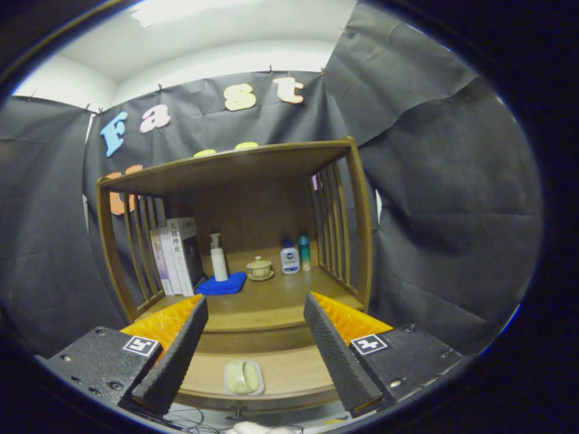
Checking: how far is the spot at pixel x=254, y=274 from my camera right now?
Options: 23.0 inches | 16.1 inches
23.0 inches
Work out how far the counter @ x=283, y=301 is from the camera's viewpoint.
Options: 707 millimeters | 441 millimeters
441 millimeters
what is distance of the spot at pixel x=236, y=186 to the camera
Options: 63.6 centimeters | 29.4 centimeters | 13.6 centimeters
63.6 centimeters
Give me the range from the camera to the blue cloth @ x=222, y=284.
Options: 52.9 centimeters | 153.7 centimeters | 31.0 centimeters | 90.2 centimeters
52.9 centimeters
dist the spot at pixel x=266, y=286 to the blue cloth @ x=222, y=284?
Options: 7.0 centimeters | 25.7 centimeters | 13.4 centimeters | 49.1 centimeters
13.4 centimeters
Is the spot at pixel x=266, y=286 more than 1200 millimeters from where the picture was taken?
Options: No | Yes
No
